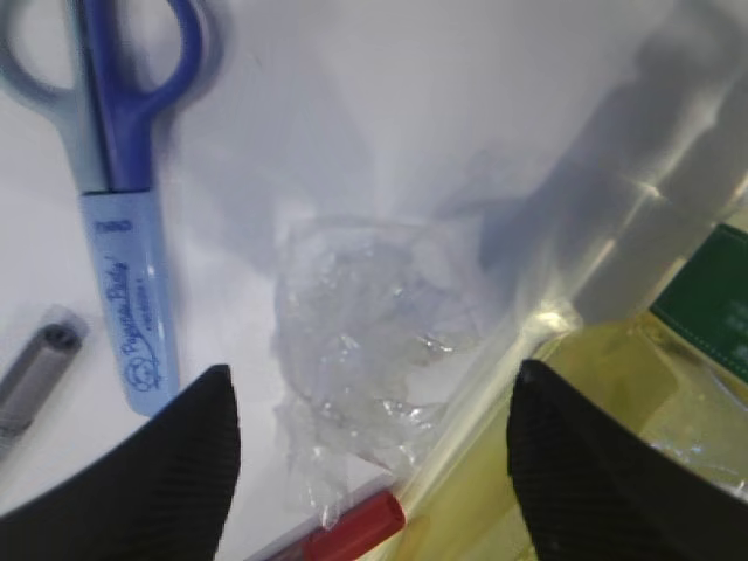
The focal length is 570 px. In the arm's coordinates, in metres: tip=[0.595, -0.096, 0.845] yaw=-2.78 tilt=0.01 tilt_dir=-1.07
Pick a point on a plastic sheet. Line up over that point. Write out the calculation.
Plastic sheet: pixel (364, 339)
Spot straight below the gripper: (367, 280)
Error right in the image ≈ -0.002 m
Error up in the image ≈ -0.019 m
Image right, in the arm's axes = (cos(yaw), sin(yaw)) = (cos(-2.78), sin(-2.78)) = (-0.935, -0.354)
Image up, in the arm's axes = (-sin(yaw), cos(yaw)) = (0.354, -0.935)
Move = error right · image right + error up · image up = -0.002 · (-0.935, -0.354) + (-0.019) · (0.354, -0.935) = (-0.005, 0.018) m
New position = tip + move = (0.595, -0.096) + (-0.005, 0.018) = (0.590, -0.078) m
Length of the move = √((-0.005)² + 0.018²) = 0.019 m
Lined up already (within 0.02 m)? 0.019 < 0.02, so yes
